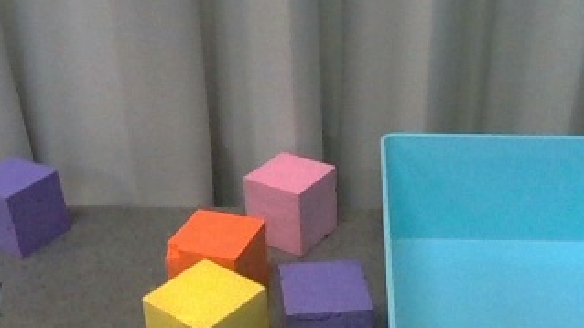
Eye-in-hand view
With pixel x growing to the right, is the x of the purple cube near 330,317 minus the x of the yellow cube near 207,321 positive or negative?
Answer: positive
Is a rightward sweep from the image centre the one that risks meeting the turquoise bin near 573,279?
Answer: yes
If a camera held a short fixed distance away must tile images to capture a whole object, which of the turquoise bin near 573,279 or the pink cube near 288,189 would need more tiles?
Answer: the turquoise bin
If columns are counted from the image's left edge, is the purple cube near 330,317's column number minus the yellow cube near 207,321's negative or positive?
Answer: positive
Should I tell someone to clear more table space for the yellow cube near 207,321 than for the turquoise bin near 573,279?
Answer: no
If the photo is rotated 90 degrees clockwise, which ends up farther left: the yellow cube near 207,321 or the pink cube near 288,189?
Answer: the yellow cube
